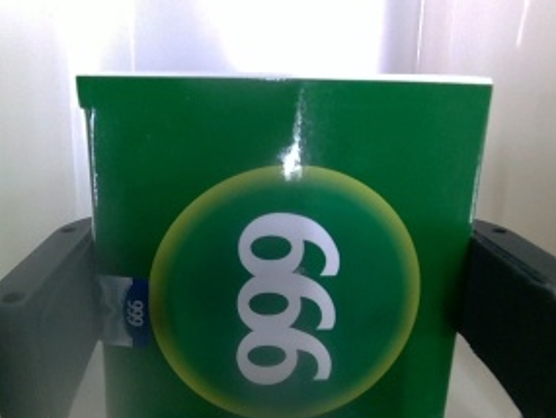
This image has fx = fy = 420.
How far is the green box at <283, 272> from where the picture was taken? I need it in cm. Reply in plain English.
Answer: Estimated at 8.2 cm.
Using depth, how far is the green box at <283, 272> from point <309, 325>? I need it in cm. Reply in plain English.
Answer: Estimated: 1.2 cm.
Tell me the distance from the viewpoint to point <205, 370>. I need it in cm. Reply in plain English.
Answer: Somewhere near 8.4 cm.
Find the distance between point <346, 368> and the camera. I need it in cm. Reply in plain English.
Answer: Approximately 8.7 cm.
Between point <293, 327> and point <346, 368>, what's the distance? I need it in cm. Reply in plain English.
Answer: It comes to 1.4 cm.
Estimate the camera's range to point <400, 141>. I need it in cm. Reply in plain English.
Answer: About 8.0 cm from the camera.
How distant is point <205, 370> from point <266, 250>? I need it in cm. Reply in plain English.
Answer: About 2.8 cm.
